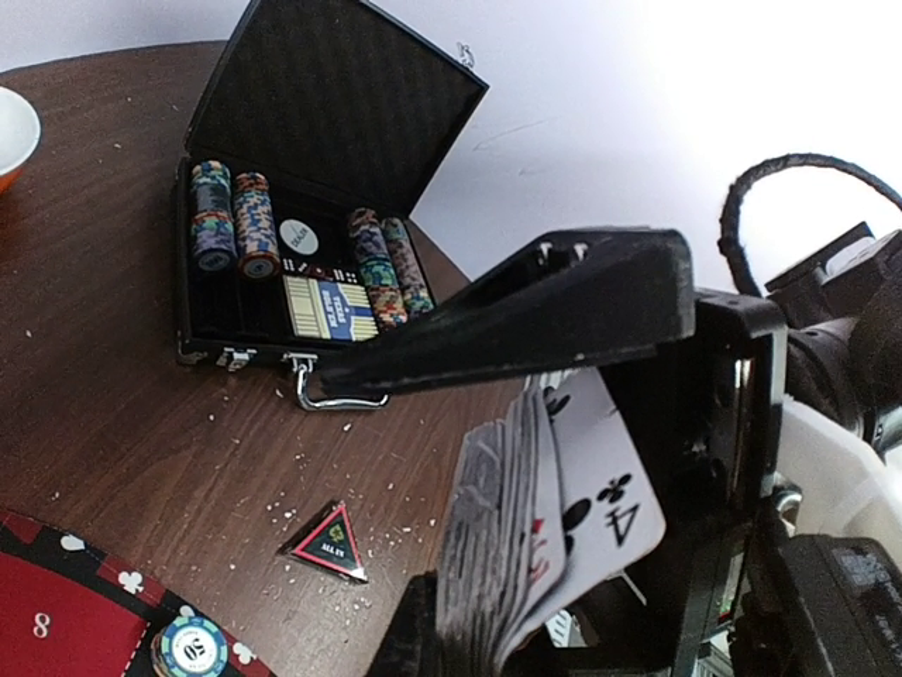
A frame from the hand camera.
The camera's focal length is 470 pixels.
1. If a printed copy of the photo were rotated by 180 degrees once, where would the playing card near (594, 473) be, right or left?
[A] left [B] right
[A]
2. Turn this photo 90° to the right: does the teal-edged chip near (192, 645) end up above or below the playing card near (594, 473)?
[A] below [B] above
[B]
